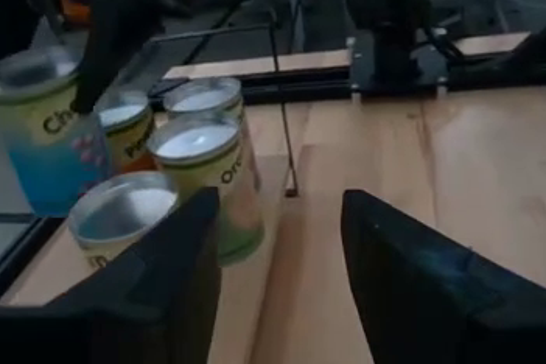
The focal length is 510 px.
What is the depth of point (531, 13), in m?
2.692
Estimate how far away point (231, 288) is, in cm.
36.0
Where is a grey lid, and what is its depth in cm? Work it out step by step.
Location: (123, 207)
Endpoints: (70, 230), (173, 184)
Size in pixels = √((173 − 70)² + (230 − 184)²) = 113 px
Actual size ≈ 6.6 cm
Depth = focal length × actual size ÷ size in pixels = 510 × 6.6 ÷ 113 = 29.8 cm
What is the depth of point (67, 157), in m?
0.328
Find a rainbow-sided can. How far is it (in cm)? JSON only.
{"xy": [53, 139], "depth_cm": 31.9}
